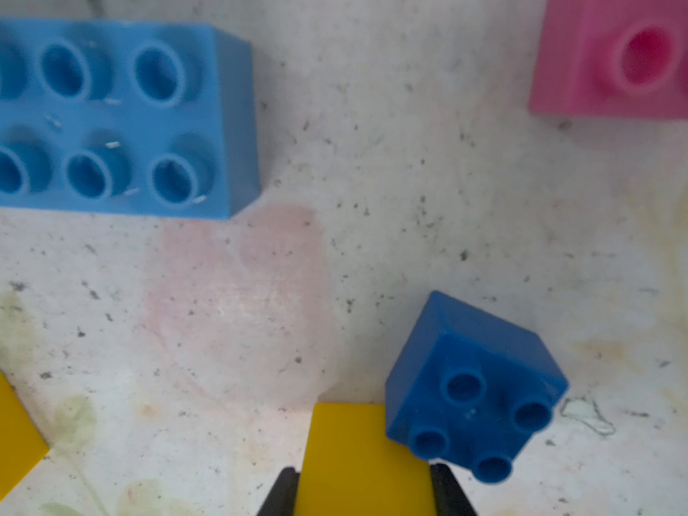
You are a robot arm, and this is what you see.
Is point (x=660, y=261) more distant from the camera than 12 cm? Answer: no
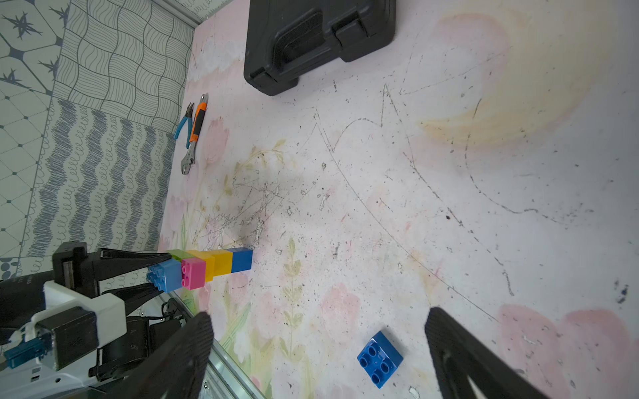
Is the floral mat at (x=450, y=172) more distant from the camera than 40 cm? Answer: no
